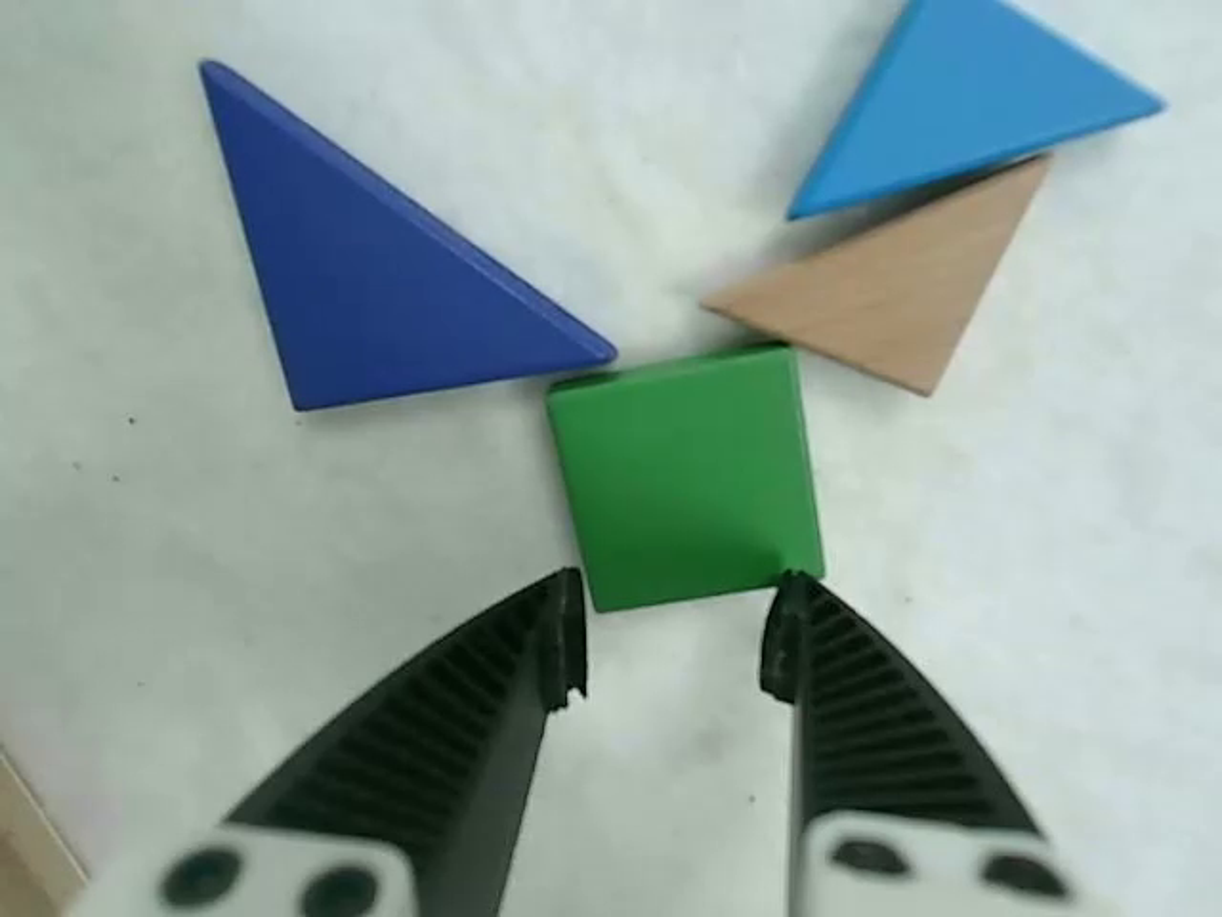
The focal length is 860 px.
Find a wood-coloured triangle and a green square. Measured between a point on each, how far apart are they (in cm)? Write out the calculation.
Wood-coloured triangle: at (896, 287), depth: about 11.3 cm
Green square: at (684, 470), depth: about 12.2 cm
Difference in the image plane: about 3.6 cm
Depth difference = 12.2 - 11.3 = 0.9 cm
Total distance = sqrt(difference in the image plane^2 + depth difference^2) = sqrt(3.6^2 + 0.9^2) = 3.7 cm
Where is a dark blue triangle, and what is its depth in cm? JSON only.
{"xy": [373, 270], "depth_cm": 11.7}
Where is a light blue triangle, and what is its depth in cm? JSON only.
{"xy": [967, 96], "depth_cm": 10.4}
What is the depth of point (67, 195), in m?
0.125
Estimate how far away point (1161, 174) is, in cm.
11.4
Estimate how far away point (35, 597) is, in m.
0.147
